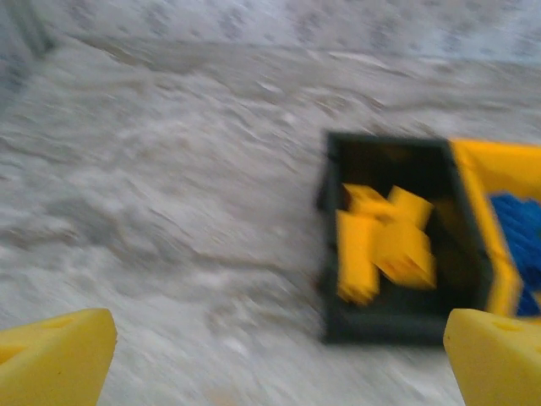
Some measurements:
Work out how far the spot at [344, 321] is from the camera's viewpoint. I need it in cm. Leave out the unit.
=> 24.3
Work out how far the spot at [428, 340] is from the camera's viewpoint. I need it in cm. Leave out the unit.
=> 24.9
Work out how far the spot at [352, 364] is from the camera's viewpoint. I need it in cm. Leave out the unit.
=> 26.7
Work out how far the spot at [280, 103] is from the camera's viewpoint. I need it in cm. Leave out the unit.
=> 45.1
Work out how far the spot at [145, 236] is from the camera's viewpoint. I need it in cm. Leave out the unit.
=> 32.7
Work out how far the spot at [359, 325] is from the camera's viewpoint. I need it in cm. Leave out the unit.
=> 24.5
